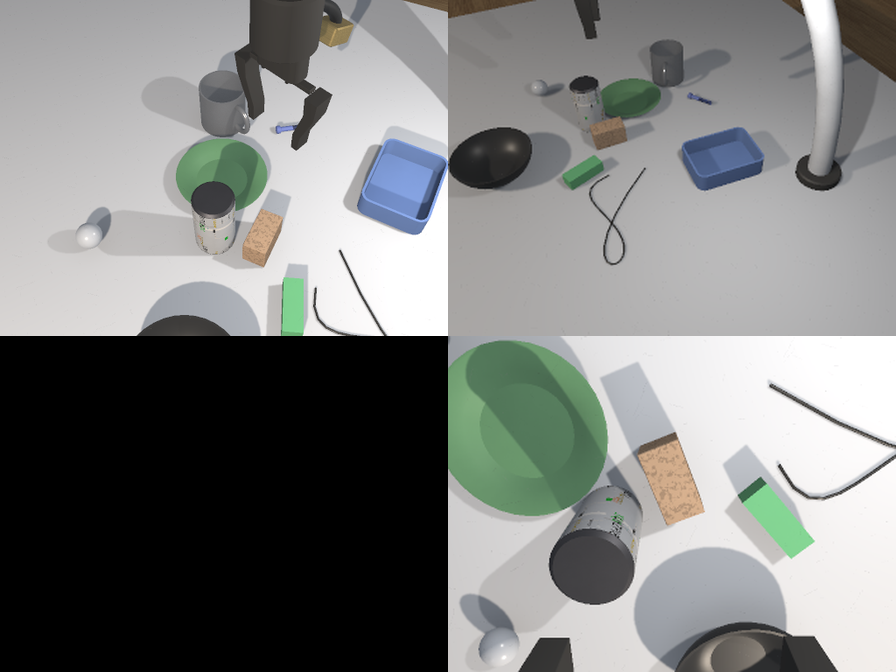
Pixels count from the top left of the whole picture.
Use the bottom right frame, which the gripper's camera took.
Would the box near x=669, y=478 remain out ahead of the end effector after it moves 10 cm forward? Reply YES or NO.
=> YES
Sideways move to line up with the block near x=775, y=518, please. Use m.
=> right: 0.102
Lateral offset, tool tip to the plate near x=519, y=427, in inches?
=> left: 6.0
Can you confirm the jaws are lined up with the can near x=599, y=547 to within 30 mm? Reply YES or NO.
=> NO
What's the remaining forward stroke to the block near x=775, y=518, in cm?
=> 25.8
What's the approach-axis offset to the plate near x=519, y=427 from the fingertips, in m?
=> 0.275
